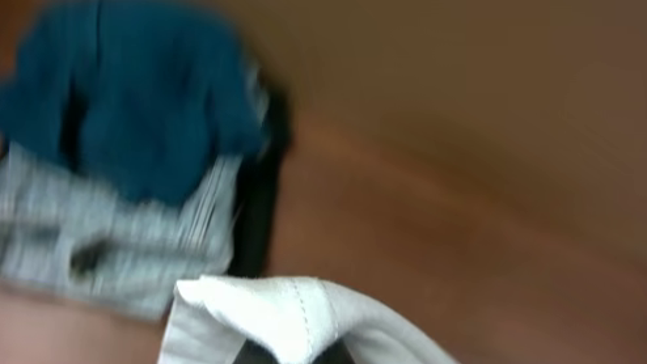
Input: Tell me how wide the dark-blue garment near 122,101 is. [mm] A rough figure will do.
Output: Around 232mm
Input: What's the z-distance of the dark-blue garment near 122,101 from the camera? [mm] A rough figure will do.
Output: Around 354mm
Input: In this picture, how far from the camera is the grey garment near 46,215? [mm] A rough figure will do.
Output: Around 337mm
